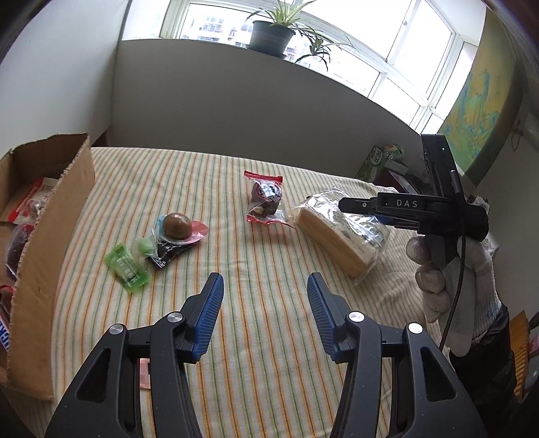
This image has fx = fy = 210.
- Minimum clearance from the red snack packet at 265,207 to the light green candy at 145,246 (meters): 0.10 m
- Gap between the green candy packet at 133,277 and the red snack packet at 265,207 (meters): 0.11 m
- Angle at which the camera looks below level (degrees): 41°
